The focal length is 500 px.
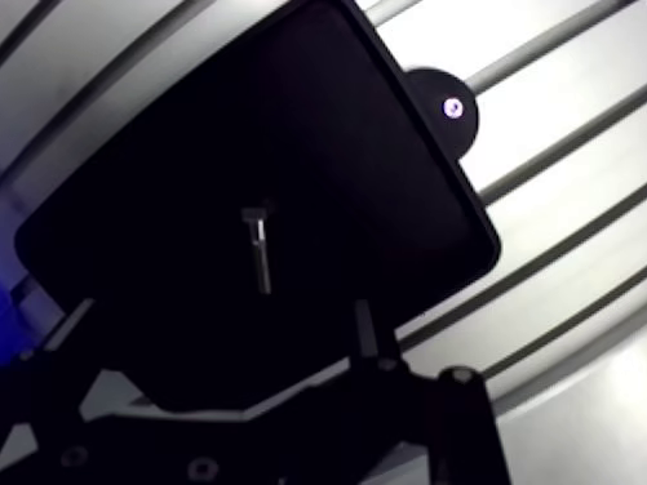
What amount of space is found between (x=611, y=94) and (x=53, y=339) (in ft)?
0.848

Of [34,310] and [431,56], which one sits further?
[34,310]

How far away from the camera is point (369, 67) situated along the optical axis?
0.200 meters

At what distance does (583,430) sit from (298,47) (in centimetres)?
29.3

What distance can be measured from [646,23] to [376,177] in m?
0.164

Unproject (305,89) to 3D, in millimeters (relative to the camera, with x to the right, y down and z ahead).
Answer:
(-8, -65, 204)

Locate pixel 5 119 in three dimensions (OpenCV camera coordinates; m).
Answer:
(-0.159, -0.063, 0.206)

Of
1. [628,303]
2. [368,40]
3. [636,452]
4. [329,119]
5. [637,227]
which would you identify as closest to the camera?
[368,40]

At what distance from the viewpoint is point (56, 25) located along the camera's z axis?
0.623 ft

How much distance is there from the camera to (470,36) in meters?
0.199

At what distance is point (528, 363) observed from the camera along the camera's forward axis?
0.273 meters

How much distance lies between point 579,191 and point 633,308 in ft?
0.311

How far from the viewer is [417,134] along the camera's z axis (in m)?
0.212

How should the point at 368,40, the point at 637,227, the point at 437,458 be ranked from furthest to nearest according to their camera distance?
1. the point at 637,227
2. the point at 368,40
3. the point at 437,458

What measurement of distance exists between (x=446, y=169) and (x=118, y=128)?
150 millimetres

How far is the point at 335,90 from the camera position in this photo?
0.670 ft

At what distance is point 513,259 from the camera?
0.244 metres

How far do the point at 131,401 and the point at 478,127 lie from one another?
0.249 metres

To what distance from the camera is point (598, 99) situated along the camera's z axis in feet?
0.686

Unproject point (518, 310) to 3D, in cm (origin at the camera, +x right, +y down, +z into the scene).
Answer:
(10.8, 3.7, 25.7)

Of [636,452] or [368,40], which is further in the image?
[636,452]

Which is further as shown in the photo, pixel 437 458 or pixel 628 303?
pixel 628 303

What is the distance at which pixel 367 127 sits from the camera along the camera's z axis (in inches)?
8.30
